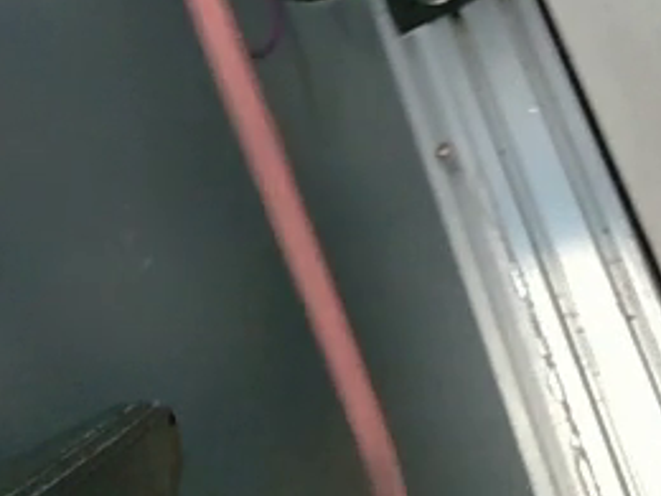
Prompt: From the camera, how far is the spot at [636, 54]?
(1) 50.6 cm
(2) 30.2 cm
(3) 18.0 cm
(4) 84.7 cm
Response: (1) 50.6 cm

Prompt: I'm wondering how far the spot at [469, 115] is from the spot at [636, 54].
(1) 20.7 cm
(2) 9.5 cm
(3) 14.0 cm
Response: (2) 9.5 cm

Prompt: How much distance separates the camera from the spot at [364, 331]?
(1) 18.6 cm
(2) 11.1 cm
(3) 52.6 cm
(4) 31.3 cm
Response: (3) 52.6 cm

Prompt: Let me check the distance from the spot at [237, 199] to the spot at [476, 357].
(1) 37.2 cm
(2) 75.9 cm
(3) 18.3 cm
Response: (3) 18.3 cm

Prompt: Depth to the spot at [469, 115], please.
(1) 20.6 cm
(2) 54.1 cm
(3) 33.4 cm
Response: (2) 54.1 cm

Prompt: Checking: how far is the spot at [364, 331] from the spot at [405, 301]?
(1) 2.7 cm
(2) 1.5 cm
Response: (1) 2.7 cm

